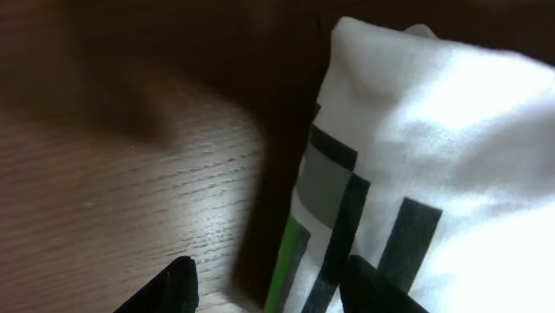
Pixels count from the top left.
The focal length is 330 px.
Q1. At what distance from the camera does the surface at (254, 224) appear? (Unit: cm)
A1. about 15.1 centimeters

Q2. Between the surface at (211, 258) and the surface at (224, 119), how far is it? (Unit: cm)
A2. about 6.5 centimeters

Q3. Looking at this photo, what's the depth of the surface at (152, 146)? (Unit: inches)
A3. about 5.1 inches

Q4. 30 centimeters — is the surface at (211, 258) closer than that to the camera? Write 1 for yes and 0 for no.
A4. 1

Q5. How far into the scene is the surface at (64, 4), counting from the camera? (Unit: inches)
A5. about 4.2 inches

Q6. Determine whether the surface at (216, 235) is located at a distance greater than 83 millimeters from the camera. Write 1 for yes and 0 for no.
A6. 1

